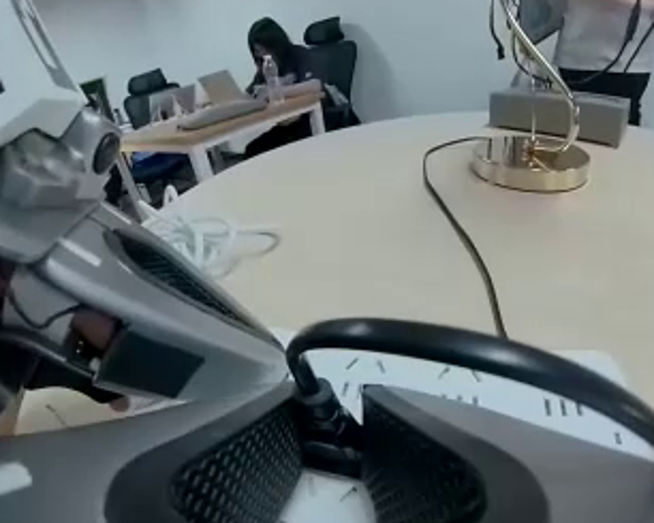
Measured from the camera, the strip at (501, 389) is 119 mm away.
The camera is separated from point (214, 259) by 270 mm.
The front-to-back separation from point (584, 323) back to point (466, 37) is 1142 mm.
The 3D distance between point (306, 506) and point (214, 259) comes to 213 mm.
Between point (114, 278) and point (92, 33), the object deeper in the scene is point (92, 33).
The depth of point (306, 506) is 97 mm.
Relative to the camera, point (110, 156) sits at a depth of 105 mm.
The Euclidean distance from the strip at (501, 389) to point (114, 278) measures 145 mm.
